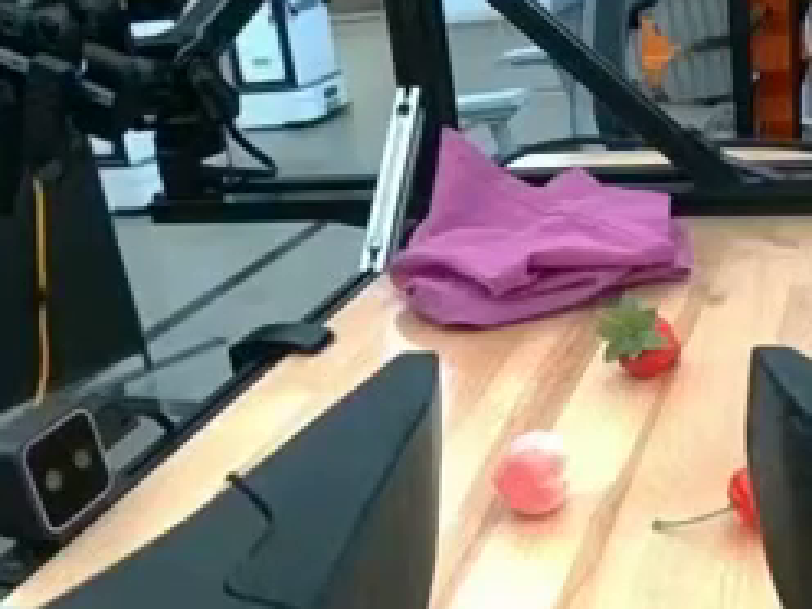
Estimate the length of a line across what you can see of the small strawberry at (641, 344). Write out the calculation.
Physical size ≈ 4.5 cm
Edges: (604, 308), (665, 368)
Size in the image = √((665 - 604)² + (368 - 308)²) = 86 px
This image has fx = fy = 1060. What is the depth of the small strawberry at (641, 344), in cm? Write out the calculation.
Distance = focal length · physical size / size in the image = 1060 · 4.5 / 86 = 55.5 cm
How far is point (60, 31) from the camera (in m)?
0.740
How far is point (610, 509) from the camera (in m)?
0.435
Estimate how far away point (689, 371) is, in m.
0.541
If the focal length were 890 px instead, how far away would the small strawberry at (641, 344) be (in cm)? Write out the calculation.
Distance = focal length · physical size / size in the image = 890 · 4.5 / 86 = 46.6 cm
